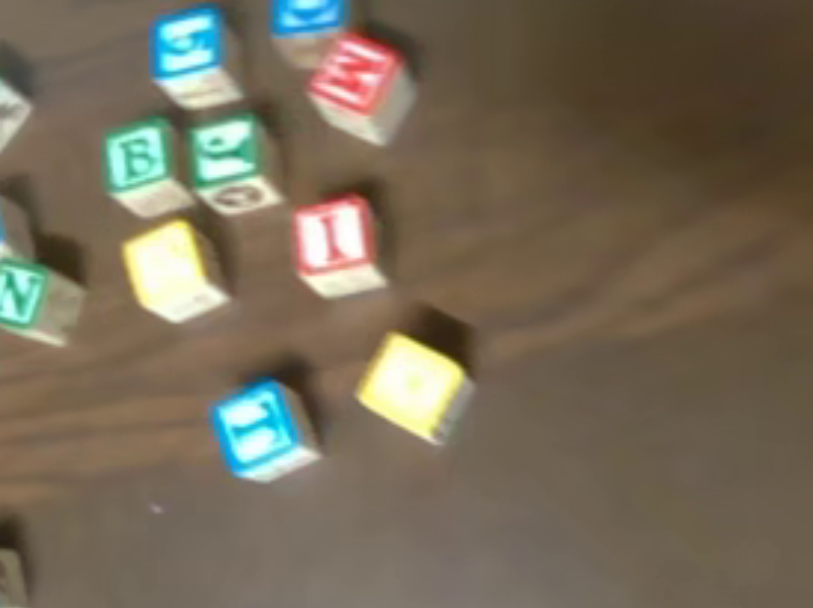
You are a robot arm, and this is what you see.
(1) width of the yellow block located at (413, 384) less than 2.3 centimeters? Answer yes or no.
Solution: no
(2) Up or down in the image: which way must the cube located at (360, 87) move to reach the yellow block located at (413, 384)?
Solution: down
